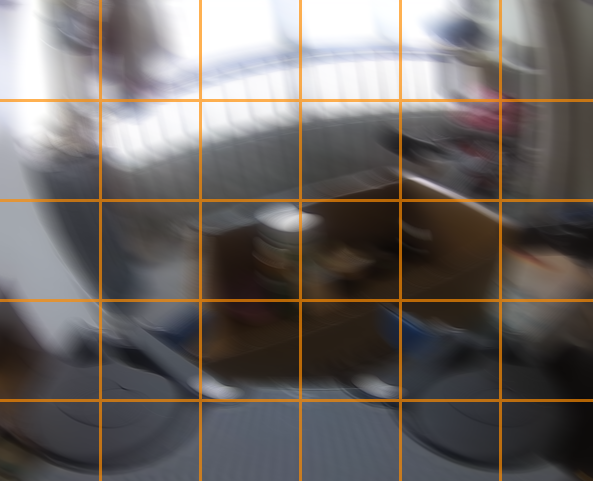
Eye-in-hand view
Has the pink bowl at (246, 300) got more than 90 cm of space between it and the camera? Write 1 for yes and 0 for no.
0
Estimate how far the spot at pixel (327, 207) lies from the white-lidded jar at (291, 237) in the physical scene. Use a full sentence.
Measured point to point, the white-lidded jar at (291, 237) and the spot at pixel (327, 207) are 9.2 cm apart.
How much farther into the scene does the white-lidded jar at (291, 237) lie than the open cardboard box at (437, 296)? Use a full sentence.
The difference in camera distance, the white-lidded jar at (291, 237) minus the open cardboard box at (437, 296), is 13.0 cm.
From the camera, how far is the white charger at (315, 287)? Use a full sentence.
From the viewpoint of this photo, the white charger at (315, 287) is 37.6 cm away.
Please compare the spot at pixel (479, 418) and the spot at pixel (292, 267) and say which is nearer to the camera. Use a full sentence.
Between the spot at pixel (479, 418) and the spot at pixel (292, 267), the one closer to the camera is the spot at pixel (479, 418).
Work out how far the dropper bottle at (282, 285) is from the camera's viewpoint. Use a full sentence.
In this image, the depth of the dropper bottle at (282, 285) is roughly 36.3 cm.
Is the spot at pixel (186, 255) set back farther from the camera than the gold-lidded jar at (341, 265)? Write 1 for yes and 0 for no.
1
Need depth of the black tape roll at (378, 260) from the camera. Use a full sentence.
From the viewpoint of this photo, the black tape roll at (378, 260) is 42.3 cm away.
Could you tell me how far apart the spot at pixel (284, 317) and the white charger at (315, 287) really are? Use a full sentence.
The spot at pixel (284, 317) and the white charger at (315, 287) sit about 6.3 cm from each other.
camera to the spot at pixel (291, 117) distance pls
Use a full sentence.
The estimated depth of the spot at pixel (291, 117) from the camera is 167.0 cm.
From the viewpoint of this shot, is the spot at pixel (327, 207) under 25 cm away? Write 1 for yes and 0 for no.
0
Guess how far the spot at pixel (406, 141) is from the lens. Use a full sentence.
In camera coordinates, the spot at pixel (406, 141) has a depth of 120.3 cm.
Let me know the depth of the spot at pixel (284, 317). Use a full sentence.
In camera coordinates, the spot at pixel (284, 317) has a depth of 38.3 cm.
